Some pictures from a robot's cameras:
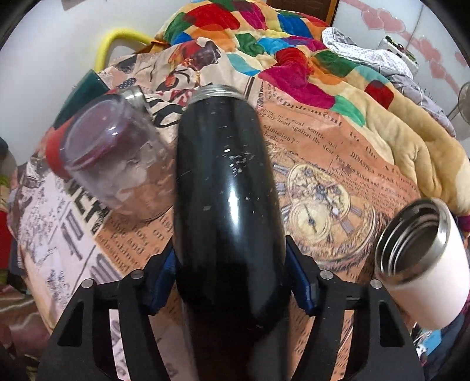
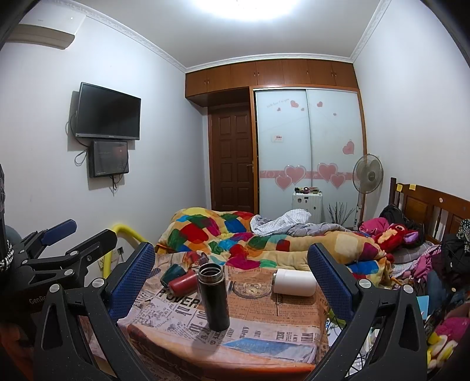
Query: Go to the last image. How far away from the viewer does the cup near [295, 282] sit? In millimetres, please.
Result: 478
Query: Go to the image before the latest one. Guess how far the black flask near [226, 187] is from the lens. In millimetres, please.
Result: 83
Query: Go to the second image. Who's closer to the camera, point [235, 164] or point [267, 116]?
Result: point [267, 116]
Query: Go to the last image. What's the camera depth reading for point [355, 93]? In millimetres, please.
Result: 1760
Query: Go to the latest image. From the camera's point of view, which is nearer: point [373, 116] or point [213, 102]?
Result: point [373, 116]
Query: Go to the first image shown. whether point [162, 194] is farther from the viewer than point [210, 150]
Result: yep
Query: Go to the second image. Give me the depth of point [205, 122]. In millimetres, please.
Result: 3130
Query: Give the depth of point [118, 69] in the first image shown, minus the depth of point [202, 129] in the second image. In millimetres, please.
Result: -2742
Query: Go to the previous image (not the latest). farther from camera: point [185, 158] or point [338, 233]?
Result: point [338, 233]
